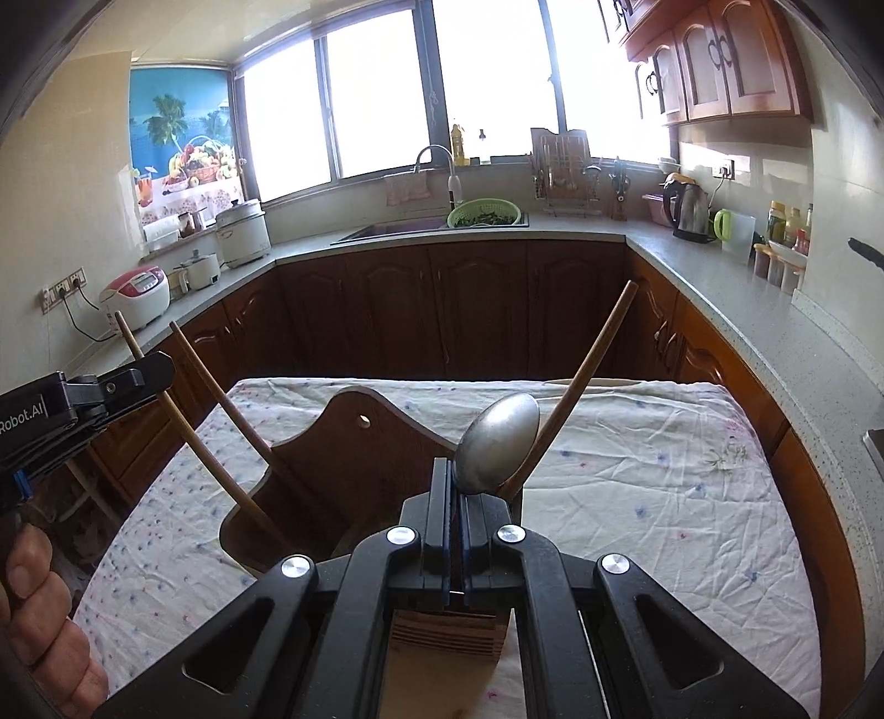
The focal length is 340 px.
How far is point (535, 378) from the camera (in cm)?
139.6
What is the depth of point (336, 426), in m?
0.153
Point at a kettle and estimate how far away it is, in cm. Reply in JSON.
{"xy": [689, 220], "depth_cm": 91.6}
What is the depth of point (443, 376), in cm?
148.5
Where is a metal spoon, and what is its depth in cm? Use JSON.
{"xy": [495, 445], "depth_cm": 9.4}
